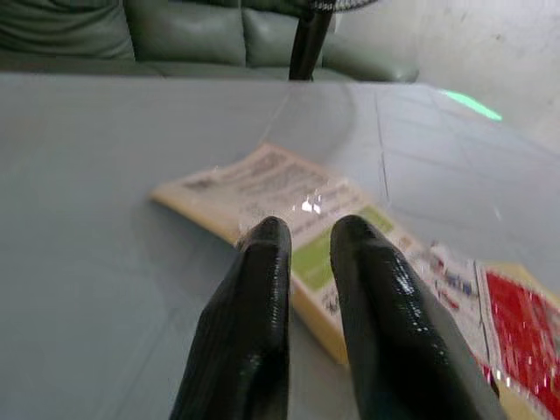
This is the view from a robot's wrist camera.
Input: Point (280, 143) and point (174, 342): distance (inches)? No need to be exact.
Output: 8 inches
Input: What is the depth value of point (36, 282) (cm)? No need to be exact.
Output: 15 centimeters
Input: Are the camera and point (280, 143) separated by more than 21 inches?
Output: no
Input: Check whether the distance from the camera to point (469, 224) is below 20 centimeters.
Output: no
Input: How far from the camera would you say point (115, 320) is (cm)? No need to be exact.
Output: 15 centimeters
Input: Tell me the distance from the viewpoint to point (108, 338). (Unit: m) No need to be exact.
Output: 0.14 meters
